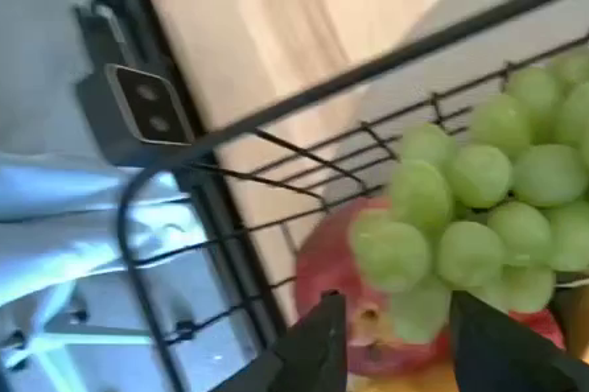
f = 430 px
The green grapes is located 5.2 centimetres from the end effector's fingertips.
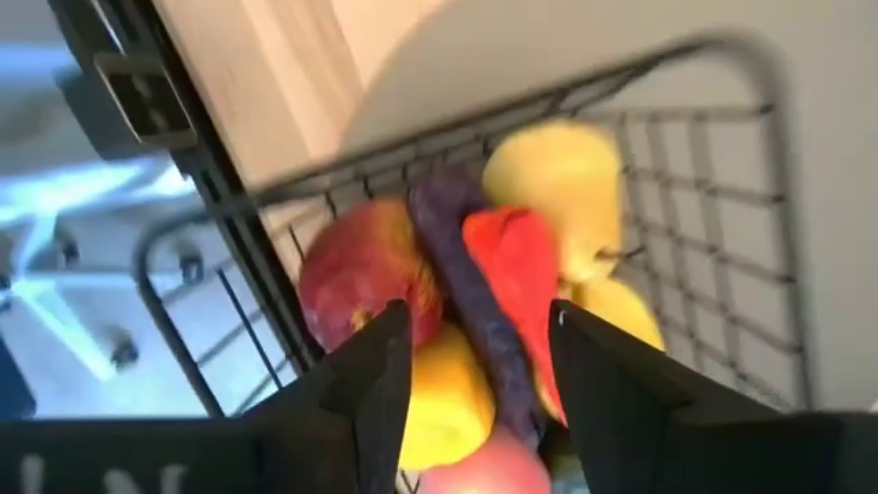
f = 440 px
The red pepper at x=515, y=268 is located 7.3 centimetres from the end effector's fingertips.
